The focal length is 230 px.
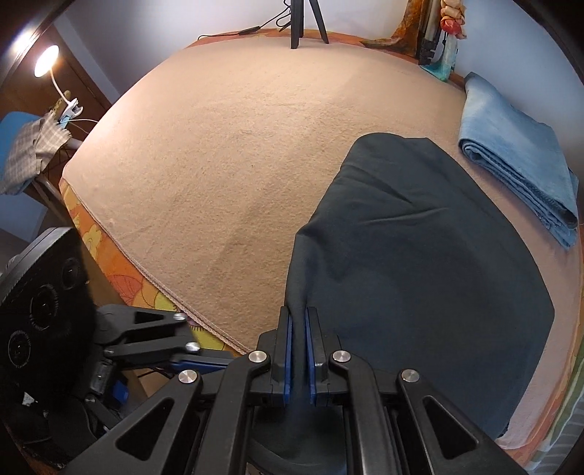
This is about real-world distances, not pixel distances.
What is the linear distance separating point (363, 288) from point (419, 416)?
0.111m

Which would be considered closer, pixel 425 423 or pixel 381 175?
pixel 425 423

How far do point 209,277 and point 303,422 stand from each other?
14.5 cm

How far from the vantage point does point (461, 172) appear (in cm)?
17.6

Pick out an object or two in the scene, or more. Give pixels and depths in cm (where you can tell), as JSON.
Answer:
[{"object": "folded blue cloth", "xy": [518, 156]}, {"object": "orange floral sheet", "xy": [109, 263], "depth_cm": 21.3}, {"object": "lamp", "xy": [47, 60]}, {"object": "beige blanket", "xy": [218, 164], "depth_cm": 22.8}, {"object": "tripod", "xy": [295, 24]}]

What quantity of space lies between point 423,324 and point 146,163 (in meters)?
0.364

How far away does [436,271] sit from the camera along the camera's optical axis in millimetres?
154

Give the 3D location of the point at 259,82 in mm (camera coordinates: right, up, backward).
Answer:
(-51, 255, -267)

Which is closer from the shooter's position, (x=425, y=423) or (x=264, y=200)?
(x=425, y=423)

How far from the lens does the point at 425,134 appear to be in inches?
8.24

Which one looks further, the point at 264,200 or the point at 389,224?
the point at 264,200

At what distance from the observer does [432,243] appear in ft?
0.522

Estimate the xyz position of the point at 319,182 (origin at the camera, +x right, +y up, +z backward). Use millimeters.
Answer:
(25, 67, -208)

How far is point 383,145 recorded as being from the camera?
192 millimetres

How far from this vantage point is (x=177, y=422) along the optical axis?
4.5 centimetres

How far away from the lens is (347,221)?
16.7cm

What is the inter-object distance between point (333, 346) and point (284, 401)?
0.032 m

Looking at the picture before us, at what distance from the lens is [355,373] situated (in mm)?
70
